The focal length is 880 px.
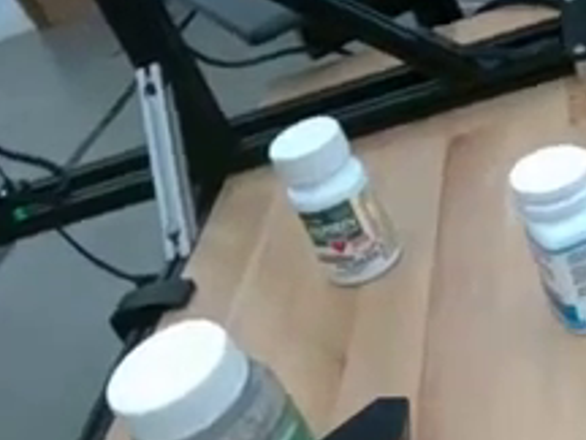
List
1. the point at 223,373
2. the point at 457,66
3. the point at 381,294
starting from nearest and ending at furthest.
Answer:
1. the point at 223,373
2. the point at 381,294
3. the point at 457,66

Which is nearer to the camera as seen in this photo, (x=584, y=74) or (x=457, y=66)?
(x=584, y=74)

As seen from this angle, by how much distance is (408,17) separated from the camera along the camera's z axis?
0.873 meters

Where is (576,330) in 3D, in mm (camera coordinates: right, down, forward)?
(139, 54, 413)

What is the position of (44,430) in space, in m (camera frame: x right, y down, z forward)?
(-0.560, 0.492, 2.155)

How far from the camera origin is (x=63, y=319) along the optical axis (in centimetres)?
258.9

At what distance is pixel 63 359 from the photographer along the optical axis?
2.399 meters

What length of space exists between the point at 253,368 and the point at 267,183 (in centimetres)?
38.3

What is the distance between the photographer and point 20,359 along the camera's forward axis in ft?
8.205

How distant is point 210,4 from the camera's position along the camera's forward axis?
2.971ft

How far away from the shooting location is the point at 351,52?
2.775ft

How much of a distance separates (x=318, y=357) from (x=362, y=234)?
78mm

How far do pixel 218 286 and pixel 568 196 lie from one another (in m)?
0.298

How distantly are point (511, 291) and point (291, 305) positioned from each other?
0.149m

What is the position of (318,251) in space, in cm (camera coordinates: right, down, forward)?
(1.8, 1.9, 53.8)

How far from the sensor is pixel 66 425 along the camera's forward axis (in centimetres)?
213.2

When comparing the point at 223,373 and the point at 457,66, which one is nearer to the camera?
the point at 223,373

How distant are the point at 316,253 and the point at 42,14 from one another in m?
5.114

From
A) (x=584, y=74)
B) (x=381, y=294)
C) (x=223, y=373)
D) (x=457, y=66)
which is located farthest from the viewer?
(x=457, y=66)

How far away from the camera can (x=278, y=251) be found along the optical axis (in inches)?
24.41

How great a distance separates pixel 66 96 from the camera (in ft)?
13.870

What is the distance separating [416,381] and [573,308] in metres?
0.091
